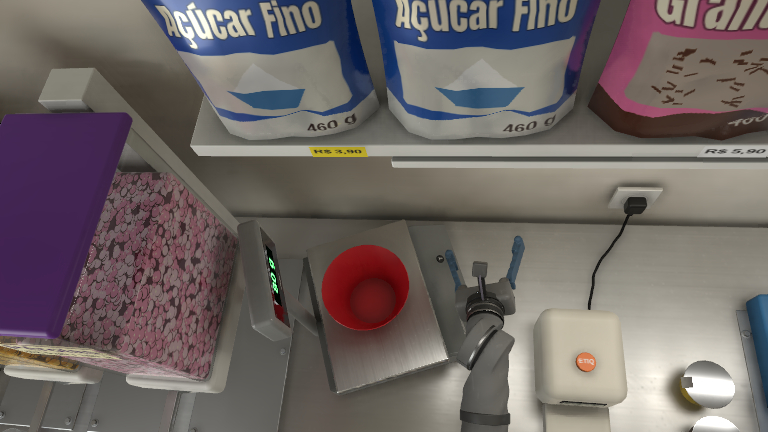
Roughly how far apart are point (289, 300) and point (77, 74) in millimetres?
484

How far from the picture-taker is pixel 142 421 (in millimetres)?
1142

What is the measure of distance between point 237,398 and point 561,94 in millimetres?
981

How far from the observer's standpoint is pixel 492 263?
119.4 centimetres

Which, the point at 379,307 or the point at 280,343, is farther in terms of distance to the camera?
the point at 280,343

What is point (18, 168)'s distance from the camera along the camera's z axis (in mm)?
603

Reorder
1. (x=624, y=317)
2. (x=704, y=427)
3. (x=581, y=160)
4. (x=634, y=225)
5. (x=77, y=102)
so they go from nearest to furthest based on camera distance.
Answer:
(x=581, y=160) < (x=77, y=102) < (x=704, y=427) < (x=624, y=317) < (x=634, y=225)

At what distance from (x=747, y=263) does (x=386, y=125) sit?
39.80 inches

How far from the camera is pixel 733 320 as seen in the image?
3.522 feet

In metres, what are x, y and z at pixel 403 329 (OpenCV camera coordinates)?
(0.039, 0.228, 1.051)

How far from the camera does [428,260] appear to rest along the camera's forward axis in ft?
3.724

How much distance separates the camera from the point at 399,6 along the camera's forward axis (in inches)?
14.41

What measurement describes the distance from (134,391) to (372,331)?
0.572m

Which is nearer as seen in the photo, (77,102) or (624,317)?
(77,102)

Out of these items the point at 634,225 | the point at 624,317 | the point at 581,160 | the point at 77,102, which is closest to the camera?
the point at 581,160

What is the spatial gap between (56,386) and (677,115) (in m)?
1.347

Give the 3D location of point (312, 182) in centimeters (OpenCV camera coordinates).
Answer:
(-15.8, -7.4, 115.2)

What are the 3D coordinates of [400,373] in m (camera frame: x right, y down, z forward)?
(0.032, 0.306, 1.016)

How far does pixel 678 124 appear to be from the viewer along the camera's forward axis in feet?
1.414

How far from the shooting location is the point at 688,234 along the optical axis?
1.161 meters

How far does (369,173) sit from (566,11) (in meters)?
0.759

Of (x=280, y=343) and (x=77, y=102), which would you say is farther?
(x=280, y=343)

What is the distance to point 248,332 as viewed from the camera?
119.6 cm
